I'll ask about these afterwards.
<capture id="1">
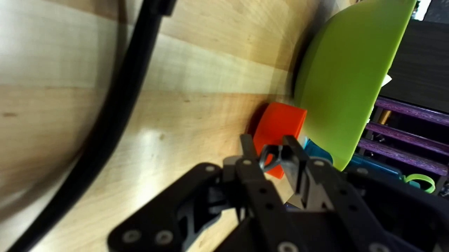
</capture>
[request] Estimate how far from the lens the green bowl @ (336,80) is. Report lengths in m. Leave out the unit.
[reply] 0.247
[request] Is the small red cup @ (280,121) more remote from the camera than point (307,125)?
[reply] No
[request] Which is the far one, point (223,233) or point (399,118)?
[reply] point (399,118)
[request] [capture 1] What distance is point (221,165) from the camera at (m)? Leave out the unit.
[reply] 0.222
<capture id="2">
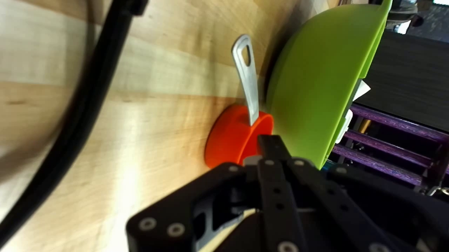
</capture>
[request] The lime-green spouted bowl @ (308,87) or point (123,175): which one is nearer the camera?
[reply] point (123,175)
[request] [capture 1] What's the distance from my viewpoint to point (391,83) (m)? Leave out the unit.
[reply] 1.298
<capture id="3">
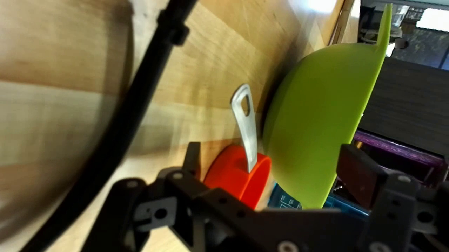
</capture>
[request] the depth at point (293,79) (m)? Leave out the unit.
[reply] 0.253
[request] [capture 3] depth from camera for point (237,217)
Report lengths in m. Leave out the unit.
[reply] 0.084
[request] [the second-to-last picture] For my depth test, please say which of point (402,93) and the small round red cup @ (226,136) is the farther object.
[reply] point (402,93)
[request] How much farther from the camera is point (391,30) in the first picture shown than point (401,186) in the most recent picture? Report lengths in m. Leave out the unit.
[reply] 0.114
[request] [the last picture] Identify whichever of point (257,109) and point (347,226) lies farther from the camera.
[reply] point (257,109)
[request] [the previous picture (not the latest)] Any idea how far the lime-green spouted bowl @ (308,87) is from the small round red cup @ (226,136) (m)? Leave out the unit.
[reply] 0.089
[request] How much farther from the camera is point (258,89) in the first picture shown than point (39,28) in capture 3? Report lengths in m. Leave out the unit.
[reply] 0.155
